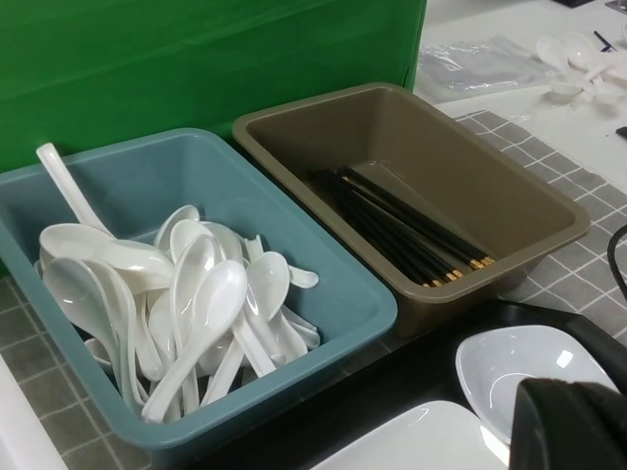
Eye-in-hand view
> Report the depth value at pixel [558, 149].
35.4 inches
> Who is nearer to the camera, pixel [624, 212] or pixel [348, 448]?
pixel [348, 448]
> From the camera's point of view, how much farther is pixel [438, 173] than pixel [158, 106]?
4.9 inches
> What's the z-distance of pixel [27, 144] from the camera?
22.6 inches
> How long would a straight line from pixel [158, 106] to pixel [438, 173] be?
12.3 inches
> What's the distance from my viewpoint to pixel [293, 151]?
29.1 inches
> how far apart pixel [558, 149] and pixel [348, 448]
22.3 inches
